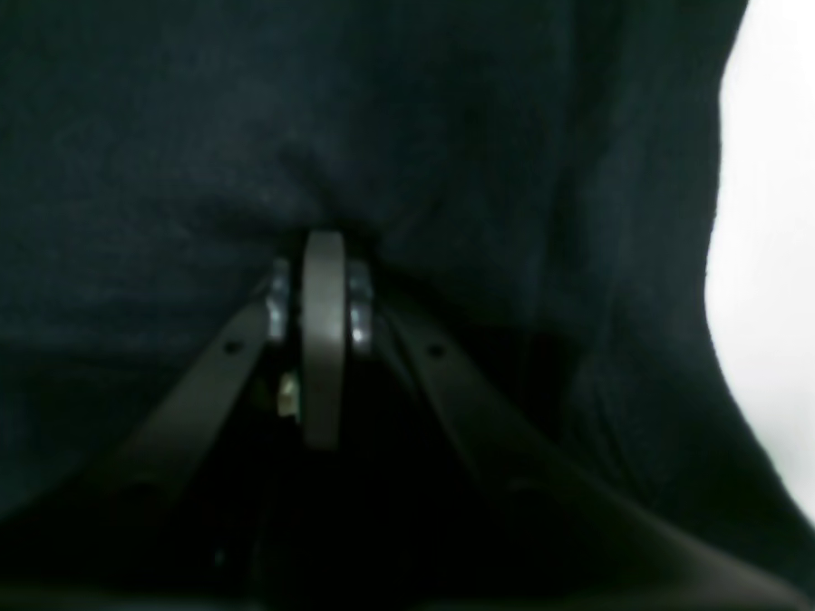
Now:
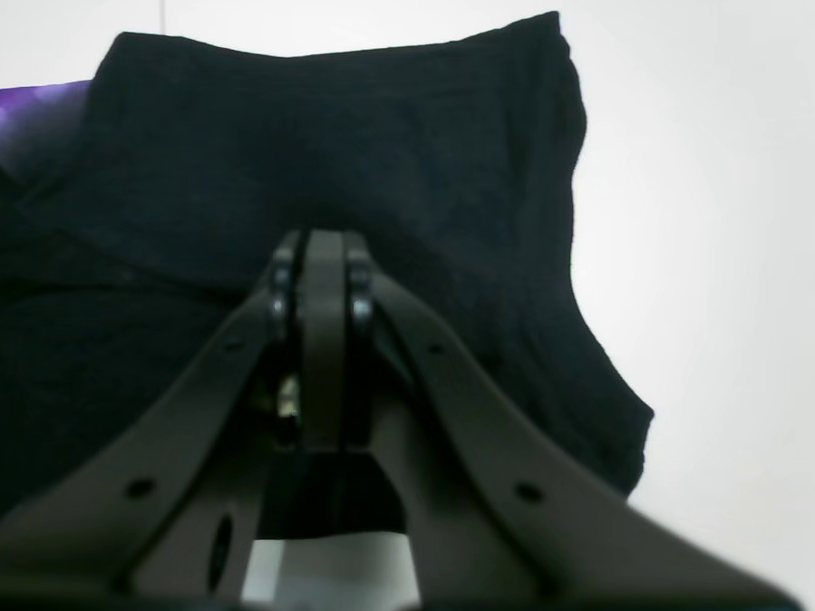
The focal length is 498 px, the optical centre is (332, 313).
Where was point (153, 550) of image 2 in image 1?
on the gripper
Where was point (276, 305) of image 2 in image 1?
on the gripper
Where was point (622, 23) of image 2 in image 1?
out of view
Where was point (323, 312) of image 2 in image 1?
moved
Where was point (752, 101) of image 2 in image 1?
out of view
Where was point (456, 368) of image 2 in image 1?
on the gripper
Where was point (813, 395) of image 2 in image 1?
out of view
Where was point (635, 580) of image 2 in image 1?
on the gripper
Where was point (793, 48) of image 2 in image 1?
out of view
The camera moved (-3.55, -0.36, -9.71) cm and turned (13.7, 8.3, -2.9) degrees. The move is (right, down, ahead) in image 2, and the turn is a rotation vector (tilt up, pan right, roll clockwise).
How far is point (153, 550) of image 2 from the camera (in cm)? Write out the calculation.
In image 1: it moves with the camera, so can't triangulate
Estimated depth ≈ 5.1 cm
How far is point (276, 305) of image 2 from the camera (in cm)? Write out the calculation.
In image 1: it moves with the camera, so can't triangulate
Estimated depth ≈ 9.6 cm
